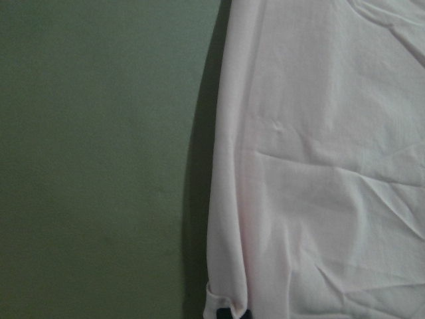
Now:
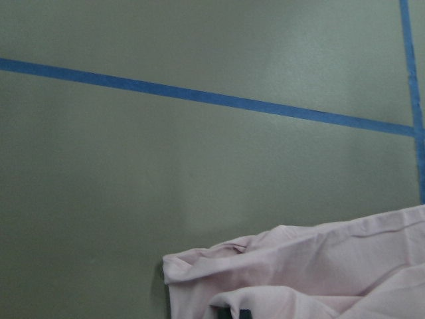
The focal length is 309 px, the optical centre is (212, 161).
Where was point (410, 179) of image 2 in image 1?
out of view
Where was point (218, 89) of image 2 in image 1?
out of view
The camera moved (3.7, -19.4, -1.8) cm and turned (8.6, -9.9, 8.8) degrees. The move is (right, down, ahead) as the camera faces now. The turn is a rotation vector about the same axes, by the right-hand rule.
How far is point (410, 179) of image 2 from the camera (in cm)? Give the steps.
Match in image 1: out of view, so can't triangulate
Depth ~ 26.9 cm
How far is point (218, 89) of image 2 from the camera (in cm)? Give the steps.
Match in image 1: out of view, so can't triangulate
Depth ~ 26.6 cm
